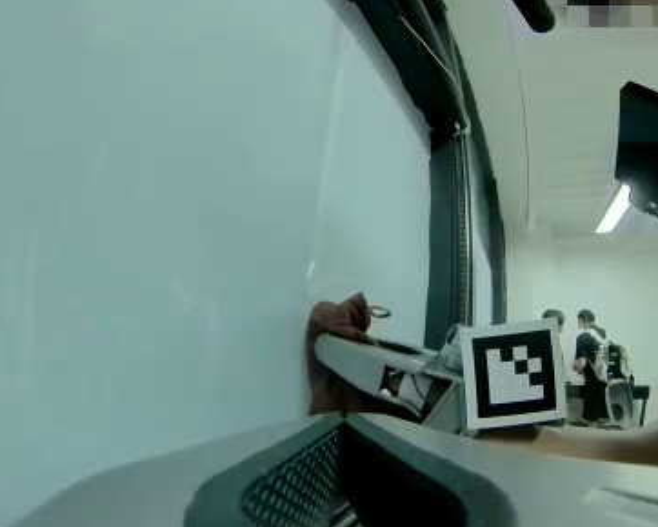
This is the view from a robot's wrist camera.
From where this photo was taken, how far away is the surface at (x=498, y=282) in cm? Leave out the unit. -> 206.9
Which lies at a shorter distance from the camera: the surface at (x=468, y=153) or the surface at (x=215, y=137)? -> surface at (x=215, y=137)
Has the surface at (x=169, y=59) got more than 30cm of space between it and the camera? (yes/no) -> No
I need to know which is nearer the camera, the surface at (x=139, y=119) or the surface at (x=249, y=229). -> surface at (x=139, y=119)
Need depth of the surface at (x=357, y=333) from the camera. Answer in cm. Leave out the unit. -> 22.6
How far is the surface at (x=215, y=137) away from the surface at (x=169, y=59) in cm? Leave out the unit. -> 7.5
